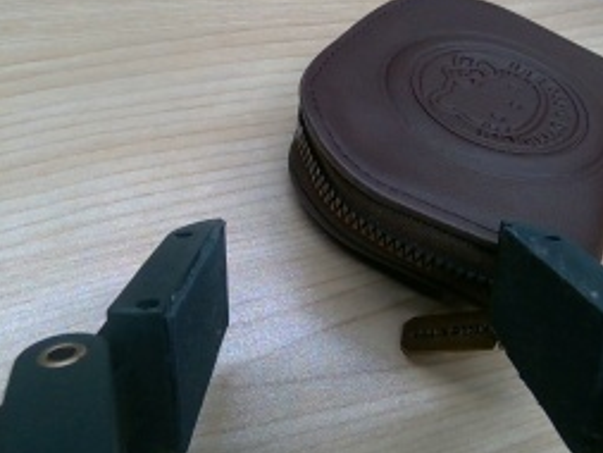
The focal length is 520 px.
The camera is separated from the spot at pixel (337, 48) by 14.3 cm.
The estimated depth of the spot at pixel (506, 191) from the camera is 12.0 cm.
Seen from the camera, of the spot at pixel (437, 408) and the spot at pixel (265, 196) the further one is the spot at pixel (265, 196).
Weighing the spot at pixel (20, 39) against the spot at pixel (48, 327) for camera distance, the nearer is the spot at pixel (48, 327).
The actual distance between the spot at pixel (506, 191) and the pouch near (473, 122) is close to 2.2 cm.
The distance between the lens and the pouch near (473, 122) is 13.2 cm.
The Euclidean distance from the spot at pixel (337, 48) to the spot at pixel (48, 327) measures 10.2 cm.
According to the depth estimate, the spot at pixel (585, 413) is 7.1 cm from the camera.
